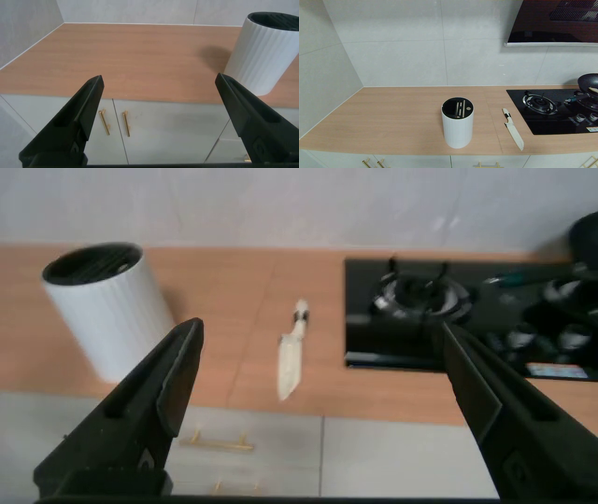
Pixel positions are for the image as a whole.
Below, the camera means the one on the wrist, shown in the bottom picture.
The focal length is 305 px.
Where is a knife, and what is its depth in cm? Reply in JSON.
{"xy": [292, 350], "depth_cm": 56.4}
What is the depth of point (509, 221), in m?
0.807
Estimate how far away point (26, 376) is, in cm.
56.2
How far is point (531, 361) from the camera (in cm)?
53.7
